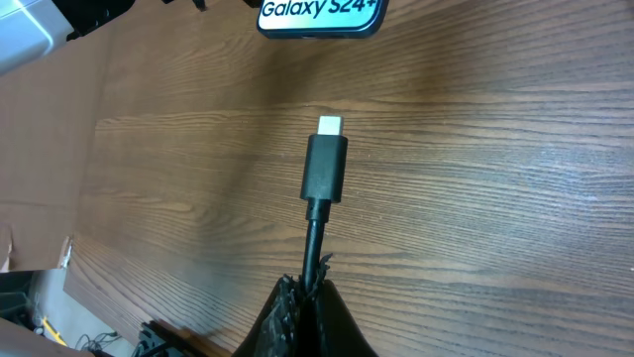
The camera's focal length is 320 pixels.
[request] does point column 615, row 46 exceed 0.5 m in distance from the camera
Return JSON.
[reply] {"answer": false}
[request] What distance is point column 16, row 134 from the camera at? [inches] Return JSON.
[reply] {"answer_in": 27.6}
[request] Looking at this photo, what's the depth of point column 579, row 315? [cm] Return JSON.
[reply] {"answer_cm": 24.2}
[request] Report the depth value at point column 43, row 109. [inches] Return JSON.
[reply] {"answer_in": 29.0}
